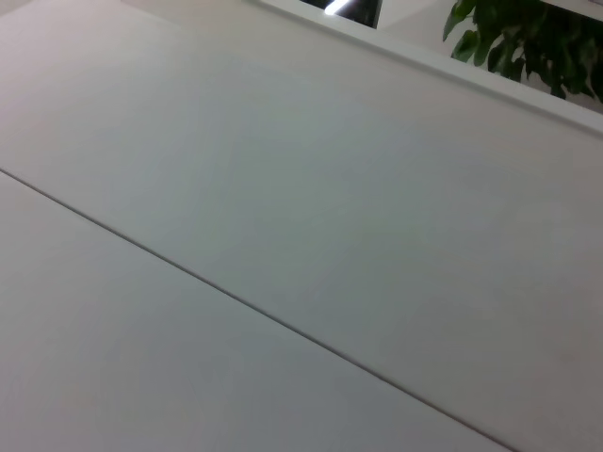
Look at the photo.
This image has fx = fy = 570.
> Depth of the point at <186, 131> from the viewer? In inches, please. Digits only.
29.9
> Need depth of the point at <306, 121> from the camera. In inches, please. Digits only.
31.9
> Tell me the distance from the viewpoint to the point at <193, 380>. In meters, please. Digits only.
0.522
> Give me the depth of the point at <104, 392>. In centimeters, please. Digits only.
50.4
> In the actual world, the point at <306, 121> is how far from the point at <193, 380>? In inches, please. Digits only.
16.6
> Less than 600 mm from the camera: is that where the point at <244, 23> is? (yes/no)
No
